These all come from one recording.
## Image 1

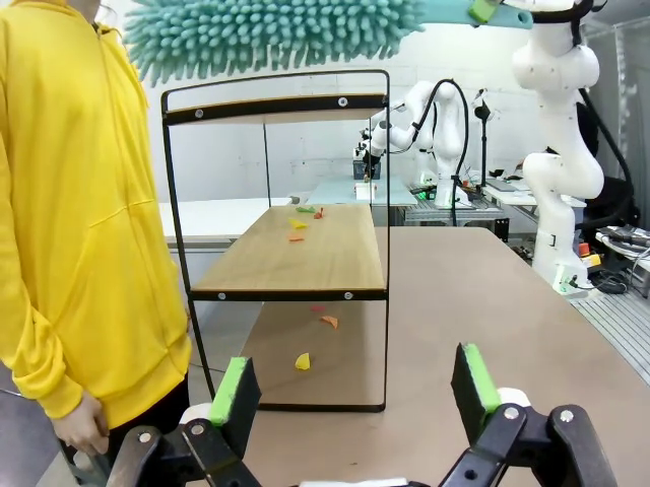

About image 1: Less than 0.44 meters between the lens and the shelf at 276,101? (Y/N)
Y

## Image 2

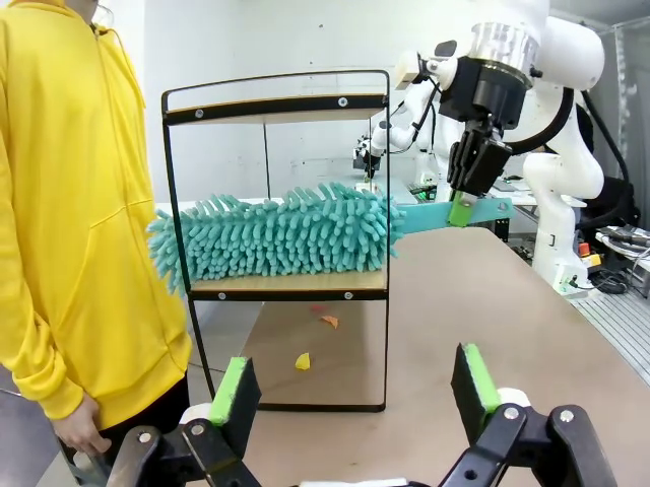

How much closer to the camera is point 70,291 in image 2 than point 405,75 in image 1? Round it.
2.8 meters

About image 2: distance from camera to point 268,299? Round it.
0.4 meters

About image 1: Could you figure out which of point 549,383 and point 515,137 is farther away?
point 515,137

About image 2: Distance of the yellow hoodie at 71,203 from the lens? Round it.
0.4 meters

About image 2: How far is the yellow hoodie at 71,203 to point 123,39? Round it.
1.8 meters

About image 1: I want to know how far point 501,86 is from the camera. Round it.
3.2 meters

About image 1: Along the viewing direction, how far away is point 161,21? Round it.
0.2 meters

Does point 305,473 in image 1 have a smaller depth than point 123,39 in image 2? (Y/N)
Y

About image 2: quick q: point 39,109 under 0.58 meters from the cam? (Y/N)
Y

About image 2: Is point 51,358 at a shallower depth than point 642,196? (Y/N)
Y

